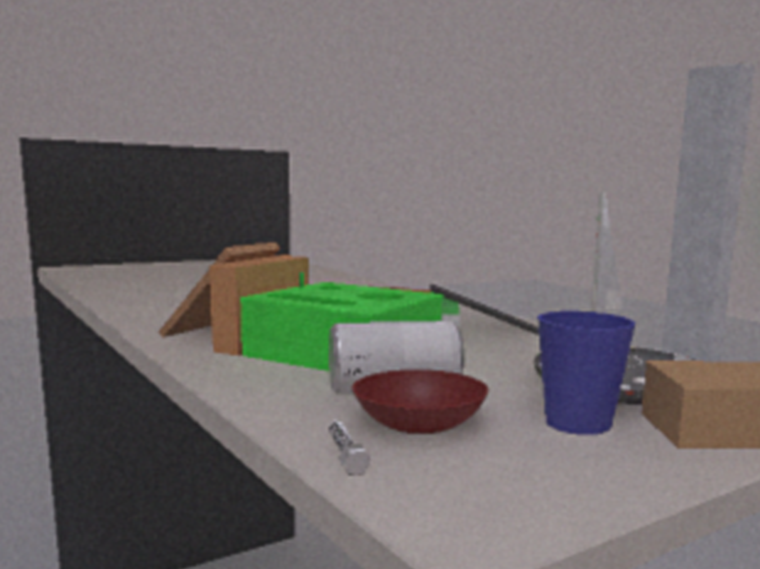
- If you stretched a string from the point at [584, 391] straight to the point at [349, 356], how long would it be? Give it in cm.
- 21.3cm
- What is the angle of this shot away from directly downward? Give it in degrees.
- 82°
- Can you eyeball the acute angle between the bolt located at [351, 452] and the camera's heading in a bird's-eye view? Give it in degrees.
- 14°
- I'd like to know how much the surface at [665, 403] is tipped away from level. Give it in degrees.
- 90°
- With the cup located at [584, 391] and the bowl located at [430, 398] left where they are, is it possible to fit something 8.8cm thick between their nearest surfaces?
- No
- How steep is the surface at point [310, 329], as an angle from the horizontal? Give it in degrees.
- 90°
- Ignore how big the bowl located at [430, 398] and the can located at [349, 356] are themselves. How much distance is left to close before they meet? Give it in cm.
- 1.1cm
